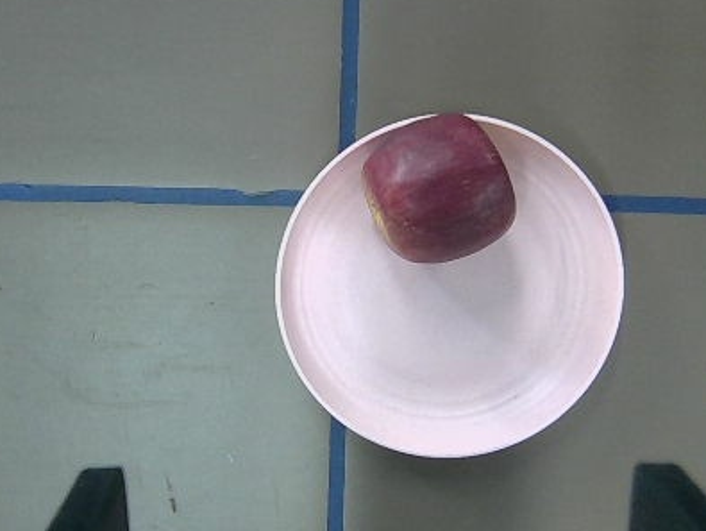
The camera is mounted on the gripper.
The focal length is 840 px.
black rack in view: no
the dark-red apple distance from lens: 41.9 cm
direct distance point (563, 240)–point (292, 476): 21.8 cm
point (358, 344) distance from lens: 50.0 cm
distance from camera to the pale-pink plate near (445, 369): 50.5 cm
